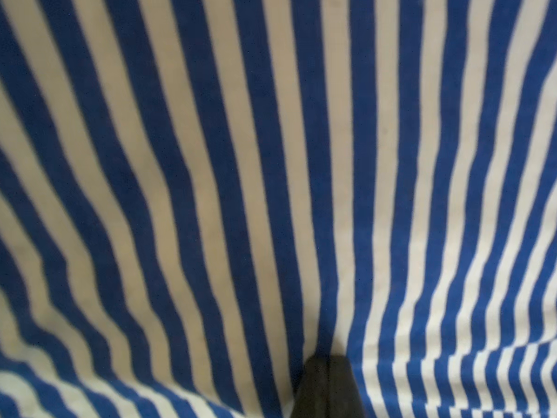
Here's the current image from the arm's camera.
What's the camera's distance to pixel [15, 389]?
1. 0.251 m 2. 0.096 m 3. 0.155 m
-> 2
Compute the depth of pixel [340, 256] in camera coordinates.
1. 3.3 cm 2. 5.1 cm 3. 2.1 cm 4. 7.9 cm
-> 4
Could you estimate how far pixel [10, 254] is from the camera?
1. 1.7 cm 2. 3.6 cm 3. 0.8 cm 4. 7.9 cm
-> 4
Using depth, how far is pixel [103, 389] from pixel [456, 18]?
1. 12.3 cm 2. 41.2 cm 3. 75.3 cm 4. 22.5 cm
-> 1
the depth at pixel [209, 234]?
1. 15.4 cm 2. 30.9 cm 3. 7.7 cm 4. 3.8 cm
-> 3
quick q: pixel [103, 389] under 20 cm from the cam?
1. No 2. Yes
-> 2
